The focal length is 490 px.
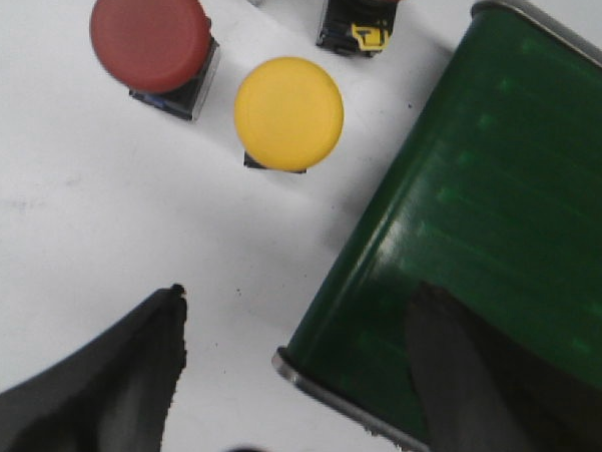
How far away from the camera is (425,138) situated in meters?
0.181

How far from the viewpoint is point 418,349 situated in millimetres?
114

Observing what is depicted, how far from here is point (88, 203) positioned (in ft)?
0.777

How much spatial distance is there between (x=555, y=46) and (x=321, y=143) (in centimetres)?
9.4

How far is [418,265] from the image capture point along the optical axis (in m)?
0.181

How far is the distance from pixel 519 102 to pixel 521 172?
26 mm

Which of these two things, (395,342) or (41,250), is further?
(41,250)

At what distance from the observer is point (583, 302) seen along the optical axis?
0.190 m

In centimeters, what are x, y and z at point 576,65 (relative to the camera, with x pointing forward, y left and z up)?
(18.1, -10.1, 5.9)

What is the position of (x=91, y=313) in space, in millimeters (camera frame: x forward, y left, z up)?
(242, 101, -42)

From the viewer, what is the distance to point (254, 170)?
9.54 inches

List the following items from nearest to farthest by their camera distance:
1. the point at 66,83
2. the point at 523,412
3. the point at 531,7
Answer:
1. the point at 523,412
2. the point at 531,7
3. the point at 66,83

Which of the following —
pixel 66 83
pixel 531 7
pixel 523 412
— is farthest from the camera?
pixel 66 83

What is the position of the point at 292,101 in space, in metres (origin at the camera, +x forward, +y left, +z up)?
(0.167, 0.003, 0.042)

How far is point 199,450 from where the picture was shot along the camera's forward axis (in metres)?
0.254

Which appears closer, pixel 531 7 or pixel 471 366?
pixel 471 366

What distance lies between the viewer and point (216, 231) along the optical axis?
0.800ft

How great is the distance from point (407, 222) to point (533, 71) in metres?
0.072

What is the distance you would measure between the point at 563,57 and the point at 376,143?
0.296ft

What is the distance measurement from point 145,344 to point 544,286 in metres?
0.155

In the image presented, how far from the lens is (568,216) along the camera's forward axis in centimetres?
18.6

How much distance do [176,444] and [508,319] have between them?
0.171 meters

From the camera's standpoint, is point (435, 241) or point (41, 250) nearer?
point (435, 241)
